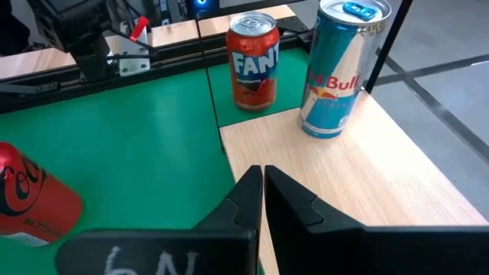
Robot, how far forward along the gripper's pointing direction is the red Fanta can at x=254, y=62 from your fingertips? [metres] Digits only. 0.216
Exercise: find the lateral displacement from the fingertips to the blue-silver can at x=341, y=69. [metres] 0.069 to the right
How far ahead along the tool axis is the red cola can at x=31, y=199 from the TCP? [metres] Digits only. 0.088
what's the side-to-side gap from the fingers to the red cola can at x=31, y=199
[metres] 0.198 to the left
Along the gripper's pointing direction, would the blue-silver can at x=341, y=69 lie beyond a 0.28 metres advance? (yes/no) no
